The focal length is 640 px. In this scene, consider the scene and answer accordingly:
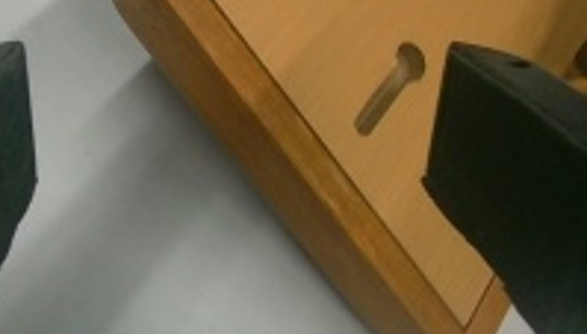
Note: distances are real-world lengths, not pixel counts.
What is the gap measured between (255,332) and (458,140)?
7.6 centimetres

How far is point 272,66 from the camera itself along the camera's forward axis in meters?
0.133

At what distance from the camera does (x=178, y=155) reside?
0.530ft

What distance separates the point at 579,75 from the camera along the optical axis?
0.664 ft

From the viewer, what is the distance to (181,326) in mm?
150

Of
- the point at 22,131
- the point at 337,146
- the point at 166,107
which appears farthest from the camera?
the point at 166,107

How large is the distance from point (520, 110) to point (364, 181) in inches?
2.24

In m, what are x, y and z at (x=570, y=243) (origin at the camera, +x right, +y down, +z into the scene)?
(0.033, 0.009, 0.084)

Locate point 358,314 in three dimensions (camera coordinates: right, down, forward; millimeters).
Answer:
(16, 38, 172)

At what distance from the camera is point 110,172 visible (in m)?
0.152

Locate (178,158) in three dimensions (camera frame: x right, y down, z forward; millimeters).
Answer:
(-30, -2, 161)

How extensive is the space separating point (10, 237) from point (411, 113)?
10.0 centimetres

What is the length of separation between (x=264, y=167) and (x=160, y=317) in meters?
0.043

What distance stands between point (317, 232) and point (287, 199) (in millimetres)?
10

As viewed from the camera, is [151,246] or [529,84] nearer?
[529,84]

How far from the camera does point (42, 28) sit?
0.154 meters

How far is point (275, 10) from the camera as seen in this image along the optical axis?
136 mm

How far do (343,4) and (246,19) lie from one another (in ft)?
0.095

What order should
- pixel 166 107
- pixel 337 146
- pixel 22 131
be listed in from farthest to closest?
pixel 166 107
pixel 337 146
pixel 22 131

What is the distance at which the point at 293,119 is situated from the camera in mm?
136

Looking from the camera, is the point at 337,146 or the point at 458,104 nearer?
the point at 458,104

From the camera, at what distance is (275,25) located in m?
0.135

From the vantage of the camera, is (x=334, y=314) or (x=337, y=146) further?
(x=334, y=314)
